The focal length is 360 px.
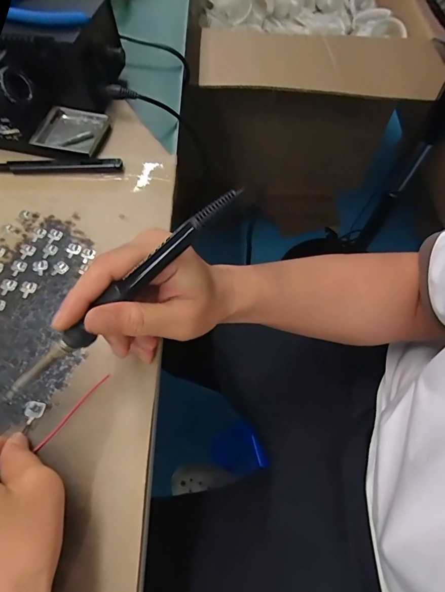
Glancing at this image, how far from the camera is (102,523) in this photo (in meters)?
0.240

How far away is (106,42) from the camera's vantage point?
0.414 metres

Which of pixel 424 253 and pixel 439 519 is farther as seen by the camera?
pixel 424 253

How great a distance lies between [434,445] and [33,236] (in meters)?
0.391

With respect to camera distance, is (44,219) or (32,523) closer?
(32,523)

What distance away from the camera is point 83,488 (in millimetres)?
248

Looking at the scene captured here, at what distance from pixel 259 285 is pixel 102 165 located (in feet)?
0.740

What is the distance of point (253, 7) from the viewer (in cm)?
91.2

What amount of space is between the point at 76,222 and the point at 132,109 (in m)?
0.191

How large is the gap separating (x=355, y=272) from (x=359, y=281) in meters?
0.013

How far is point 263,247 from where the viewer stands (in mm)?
1445

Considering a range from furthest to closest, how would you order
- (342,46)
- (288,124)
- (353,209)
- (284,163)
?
(353,209) > (284,163) > (288,124) > (342,46)

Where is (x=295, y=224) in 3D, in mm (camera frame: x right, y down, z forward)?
(281, -275, 1383)

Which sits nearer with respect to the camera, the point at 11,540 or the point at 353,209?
the point at 11,540

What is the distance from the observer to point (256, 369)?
0.522 meters

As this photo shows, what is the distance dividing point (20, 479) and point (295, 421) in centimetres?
34.5

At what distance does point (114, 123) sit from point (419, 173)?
36.62 inches

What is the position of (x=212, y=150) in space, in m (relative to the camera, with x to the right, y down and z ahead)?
(-0.029, -0.436, 1.074)

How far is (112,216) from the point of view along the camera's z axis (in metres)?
0.367

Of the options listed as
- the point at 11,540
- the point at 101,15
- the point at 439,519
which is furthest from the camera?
the point at 101,15

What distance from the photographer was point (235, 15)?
91.1 centimetres

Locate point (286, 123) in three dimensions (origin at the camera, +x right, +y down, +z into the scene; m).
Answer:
(0.177, -0.481, 1.001)

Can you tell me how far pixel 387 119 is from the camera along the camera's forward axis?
950mm
